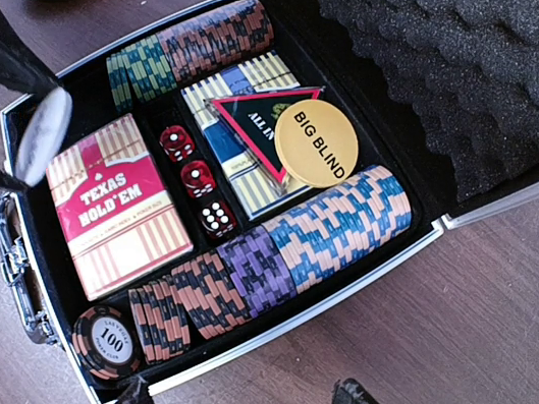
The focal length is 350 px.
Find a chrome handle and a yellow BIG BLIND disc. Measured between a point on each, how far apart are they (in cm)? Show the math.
Chrome handle: pixel (14, 265), depth ~ 17.5 cm
Yellow BIG BLIND disc: pixel (316, 139), depth ~ 17.1 cm
Gap across the image ~ 18.6 cm
Depth gap = 17.5 - 17.1 = 0.4 cm
Straight-line distance = sqrt(gap across the image**2 + depth gap**2) = sqrt(18.6**2 + 0.4**2) = 18.6 cm
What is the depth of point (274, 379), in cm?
17.8
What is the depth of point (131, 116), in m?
0.193
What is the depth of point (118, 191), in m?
0.181
